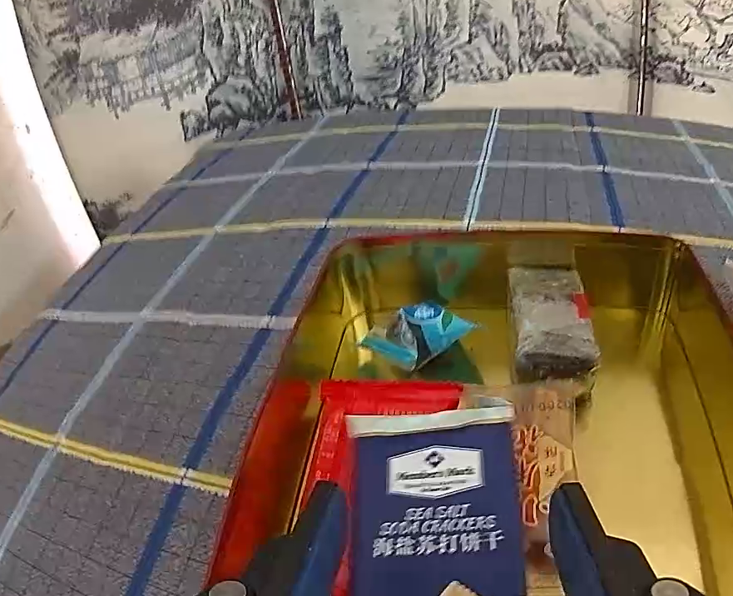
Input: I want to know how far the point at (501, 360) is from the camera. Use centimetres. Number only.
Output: 23.7
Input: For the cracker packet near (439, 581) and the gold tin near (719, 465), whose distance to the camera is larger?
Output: gold tin
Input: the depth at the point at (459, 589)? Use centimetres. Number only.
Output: 12.8
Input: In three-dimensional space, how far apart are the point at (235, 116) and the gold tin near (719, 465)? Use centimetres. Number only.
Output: 77.1
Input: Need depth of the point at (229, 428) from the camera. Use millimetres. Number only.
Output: 238
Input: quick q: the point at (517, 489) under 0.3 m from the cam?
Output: Yes.
